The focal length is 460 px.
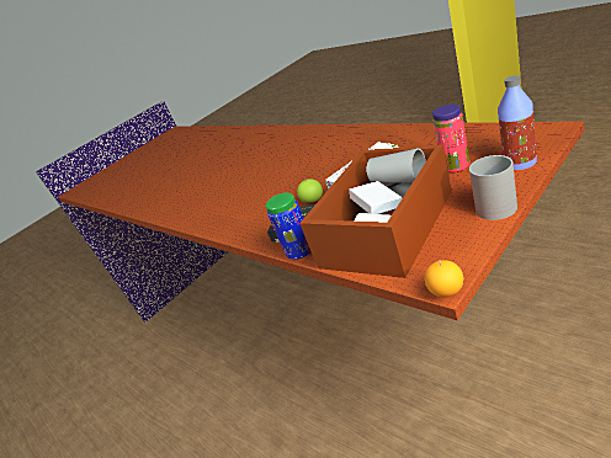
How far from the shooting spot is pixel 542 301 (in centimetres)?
172.9

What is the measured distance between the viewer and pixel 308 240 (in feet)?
3.107

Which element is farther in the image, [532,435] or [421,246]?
[532,435]

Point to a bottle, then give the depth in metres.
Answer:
[516, 124], 0.986 metres

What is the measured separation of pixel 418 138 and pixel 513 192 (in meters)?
0.495

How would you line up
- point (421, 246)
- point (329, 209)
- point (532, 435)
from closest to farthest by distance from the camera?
1. point (421, 246)
2. point (329, 209)
3. point (532, 435)

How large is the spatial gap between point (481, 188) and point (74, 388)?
214.1cm

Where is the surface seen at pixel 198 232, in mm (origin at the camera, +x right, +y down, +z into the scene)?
(-303, 9, 1322)

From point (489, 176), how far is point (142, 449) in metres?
1.637

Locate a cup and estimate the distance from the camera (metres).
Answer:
(396,166), 0.976 metres

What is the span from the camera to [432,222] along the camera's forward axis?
97.3cm

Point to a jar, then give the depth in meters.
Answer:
[451, 137], 1.070 meters

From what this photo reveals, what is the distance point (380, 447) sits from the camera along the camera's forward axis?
4.805 ft

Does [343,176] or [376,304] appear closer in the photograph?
[343,176]

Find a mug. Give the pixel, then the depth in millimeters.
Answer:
(493,187), 885 millimeters

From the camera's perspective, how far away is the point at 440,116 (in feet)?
3.457

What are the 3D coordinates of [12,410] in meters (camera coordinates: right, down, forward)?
(-1.421, 0.883, 2.239)

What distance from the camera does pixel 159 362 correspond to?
7.125ft

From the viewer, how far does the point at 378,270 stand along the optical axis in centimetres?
89.5

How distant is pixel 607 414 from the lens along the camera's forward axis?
4.328 feet

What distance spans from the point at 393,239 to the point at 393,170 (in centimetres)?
21.3
